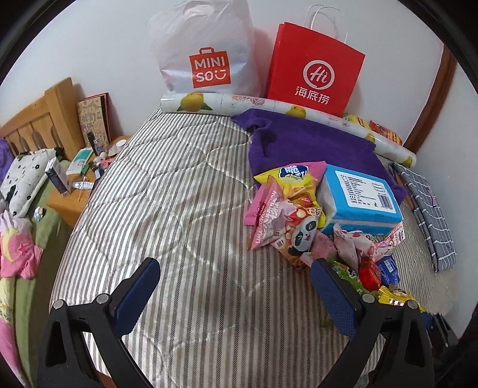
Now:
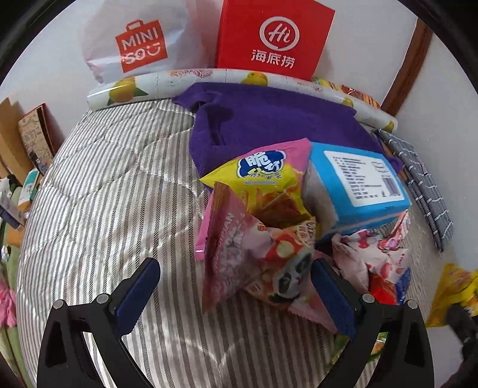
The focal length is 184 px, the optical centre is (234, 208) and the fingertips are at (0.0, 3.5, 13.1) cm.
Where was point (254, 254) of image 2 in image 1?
[284, 212]
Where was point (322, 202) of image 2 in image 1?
[328, 200]
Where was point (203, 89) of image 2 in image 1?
[257, 115]
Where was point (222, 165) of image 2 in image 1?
[269, 170]
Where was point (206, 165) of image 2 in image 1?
[258, 169]
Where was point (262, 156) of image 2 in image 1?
[294, 168]
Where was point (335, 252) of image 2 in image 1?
[335, 236]
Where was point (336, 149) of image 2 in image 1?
[345, 171]
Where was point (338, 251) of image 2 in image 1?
[337, 236]
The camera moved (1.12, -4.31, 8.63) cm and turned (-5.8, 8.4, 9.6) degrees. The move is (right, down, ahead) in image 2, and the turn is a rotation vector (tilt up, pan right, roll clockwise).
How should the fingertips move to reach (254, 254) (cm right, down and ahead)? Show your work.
Same point in image 1: (284, 212)
Lens distortion: small
Without the rotation = (284, 212) rotated by (5.8, -8.4, -9.6) degrees = (255, 188)
Parallax in y = 188 − 254 = -66 px
Pixels from centre = 188 − 208 = -20 px
Depth = (focal length × move down − pixels from centre × move ahead) ÷ parallax = (184 × (-4.31) − (-20) × 8.63) ÷ (-66) = (-793.04 − (-172.6)) ÷ (-66) = -620.44 ÷ (-66) = 9.4 cm
Right of the camera = (x − centre x) × depth ÷ focal length = (254 − 234) × 9.4 ÷ 184 = 1.0 cm
Down from the camera = (y − centre y) × depth ÷ focal length = (254 − 208) × 9.4 ÷ 184 = 2.4 cm
Offset = (right, down, depth) − fingertips = (1.0, 2.4, 9.4) − (0.0, 3.5, 13.1) = (1.0, -1.1, -3.7) cm
Between the fingers? no
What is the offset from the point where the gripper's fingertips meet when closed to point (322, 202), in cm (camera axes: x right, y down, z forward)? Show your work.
Same point in image 1: (328, 200)
Lens distortion: too large to triangulate
Depth by eye ≈ 13.9 cm
Right of the camera ≈ 7.2 cm
Down from the camera ≈ -0.5 cm
Offset = (right, down, depth) − fingertips = (7.2, -0.5, 13.9) − (0.0, 3.5, 13.1) = (7.2, -4.0, 0.8) cm
Between the fingers? no
